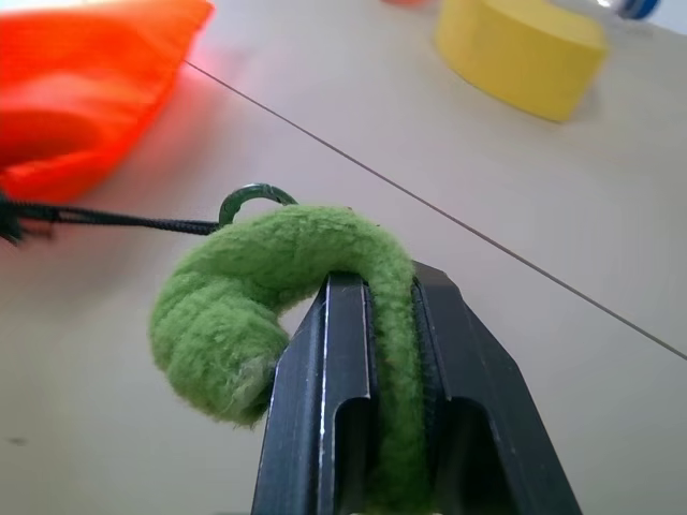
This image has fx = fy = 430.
So how far away from us is the surface at x=435, y=69 in this picture? I need it in cm. Leave out the unit. -> 33.1
how far the surface at x=119, y=103 from the surface at x=213, y=270
I need it in cm. Leave out the unit. -> 16.7
Compared with the surface at x=207, y=393, is the surface at x=119, y=103 farther from the camera? Write 1 for yes and 0 for no. -> 1
How far into the scene is the surface at x=34, y=178, counting from the camera? I need it in cm. Leave out the unit. -> 16.7
